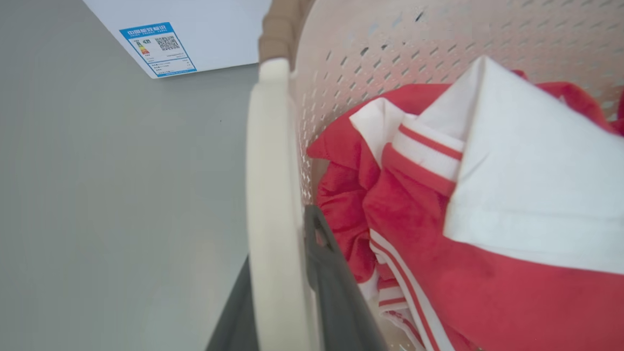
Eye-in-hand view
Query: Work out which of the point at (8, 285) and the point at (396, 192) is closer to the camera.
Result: Closer: the point at (396, 192)
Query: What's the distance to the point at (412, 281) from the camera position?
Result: About 14.1 cm.
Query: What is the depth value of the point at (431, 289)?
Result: Roughly 12.7 cm.
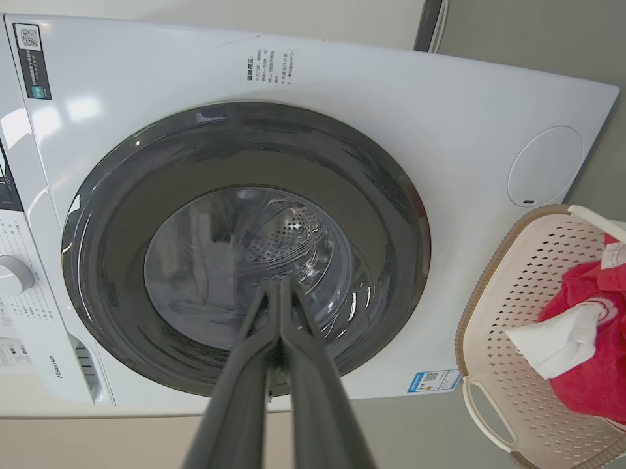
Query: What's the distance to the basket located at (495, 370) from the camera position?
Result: About 47.1 cm.
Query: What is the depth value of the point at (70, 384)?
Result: Roughly 50.0 cm.
